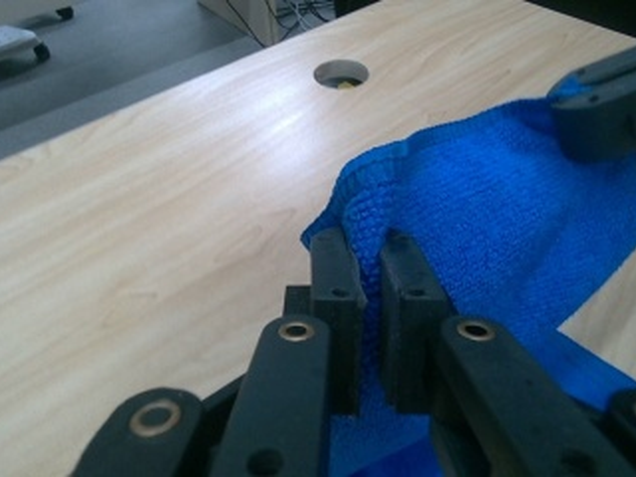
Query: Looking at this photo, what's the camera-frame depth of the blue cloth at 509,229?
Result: 4.4 in
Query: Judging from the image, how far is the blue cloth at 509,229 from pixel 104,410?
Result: 7.7 in
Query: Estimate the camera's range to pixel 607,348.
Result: 8.5 in
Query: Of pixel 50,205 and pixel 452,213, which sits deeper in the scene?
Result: pixel 50,205
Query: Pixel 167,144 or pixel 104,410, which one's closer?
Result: pixel 104,410
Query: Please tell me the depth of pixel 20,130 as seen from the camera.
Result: 51.9 in
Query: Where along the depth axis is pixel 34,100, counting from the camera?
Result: 55.8 in
